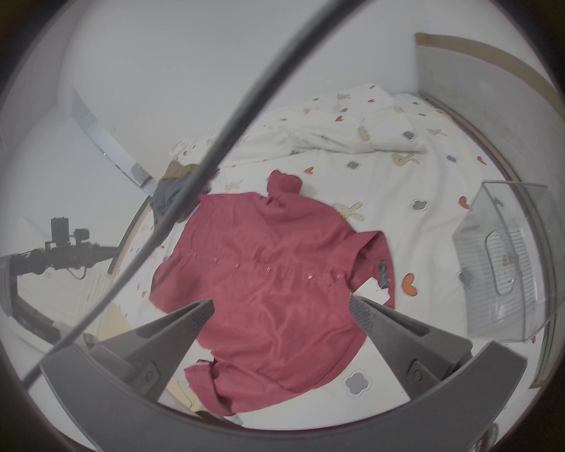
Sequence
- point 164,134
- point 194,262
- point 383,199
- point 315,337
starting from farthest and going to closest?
point 164,134 > point 194,262 > point 383,199 > point 315,337

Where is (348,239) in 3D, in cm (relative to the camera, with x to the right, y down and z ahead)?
(13.0, 2.6, 28.3)

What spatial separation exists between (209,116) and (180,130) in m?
0.37

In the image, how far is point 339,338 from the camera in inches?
8.14

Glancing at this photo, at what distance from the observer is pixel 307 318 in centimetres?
24.9

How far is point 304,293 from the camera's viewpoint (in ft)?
0.90

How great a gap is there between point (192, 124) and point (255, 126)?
2.262 feet

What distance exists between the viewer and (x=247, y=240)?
38.0cm

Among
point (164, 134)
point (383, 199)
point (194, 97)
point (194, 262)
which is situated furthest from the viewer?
point (164, 134)

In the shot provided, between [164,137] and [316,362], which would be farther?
[164,137]

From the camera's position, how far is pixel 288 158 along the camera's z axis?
568 mm

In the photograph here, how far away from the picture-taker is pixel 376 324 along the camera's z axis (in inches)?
2.48

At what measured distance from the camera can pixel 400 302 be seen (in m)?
0.20

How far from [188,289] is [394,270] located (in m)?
0.52

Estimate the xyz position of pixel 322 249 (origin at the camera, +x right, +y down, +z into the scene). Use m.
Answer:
(0.081, 0.047, 0.300)

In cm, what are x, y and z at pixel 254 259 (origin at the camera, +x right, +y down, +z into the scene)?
(-6.4, 7.8, 34.9)

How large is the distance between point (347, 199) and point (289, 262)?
0.21m

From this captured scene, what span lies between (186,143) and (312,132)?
45.13 inches

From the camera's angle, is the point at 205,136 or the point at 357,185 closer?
the point at 357,185

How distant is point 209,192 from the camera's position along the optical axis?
0.65m

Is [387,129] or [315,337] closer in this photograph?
[315,337]

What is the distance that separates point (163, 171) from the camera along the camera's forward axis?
5.159 feet

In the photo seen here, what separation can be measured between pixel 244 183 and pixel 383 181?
0.48 meters
